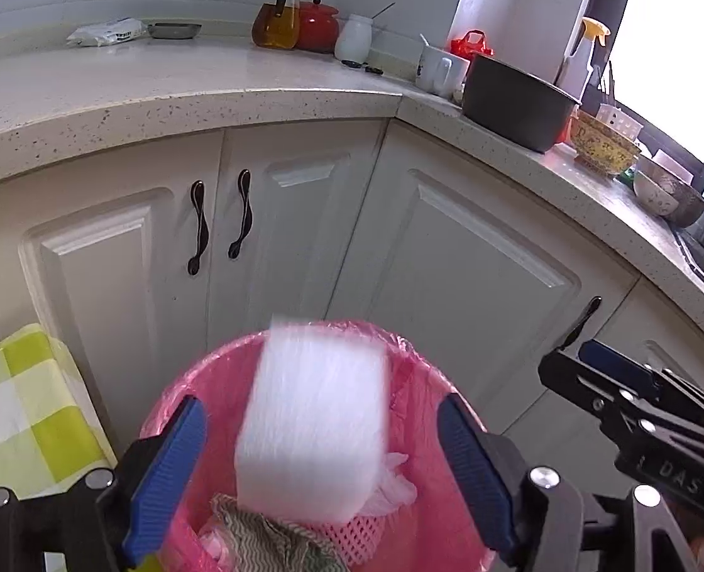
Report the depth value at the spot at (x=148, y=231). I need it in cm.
37.2
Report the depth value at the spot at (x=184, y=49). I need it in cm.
49.6
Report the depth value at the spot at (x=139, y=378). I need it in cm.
48.2
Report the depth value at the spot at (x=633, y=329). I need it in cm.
44.0
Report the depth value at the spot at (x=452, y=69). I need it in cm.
59.3
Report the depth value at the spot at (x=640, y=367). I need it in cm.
18.7
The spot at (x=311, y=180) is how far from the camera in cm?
54.4
